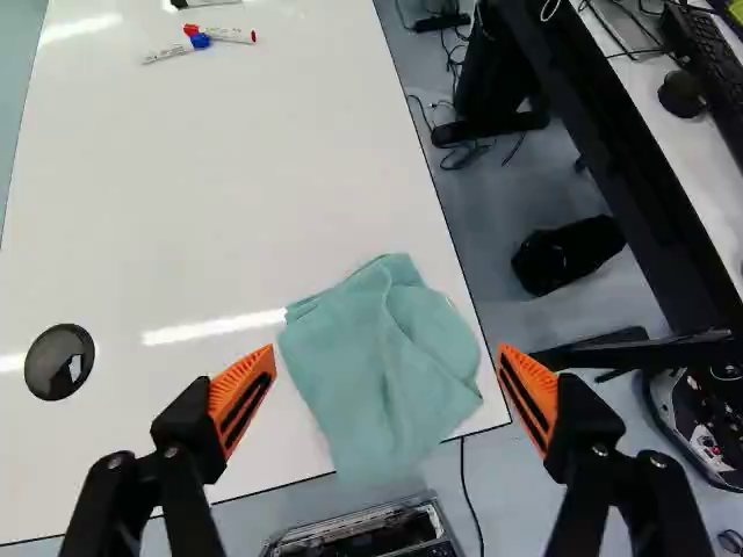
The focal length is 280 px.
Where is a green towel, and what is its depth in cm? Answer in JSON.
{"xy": [380, 354], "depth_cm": 30.3}
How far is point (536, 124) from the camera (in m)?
1.394
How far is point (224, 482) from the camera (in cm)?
29.4
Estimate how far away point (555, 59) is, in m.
0.615
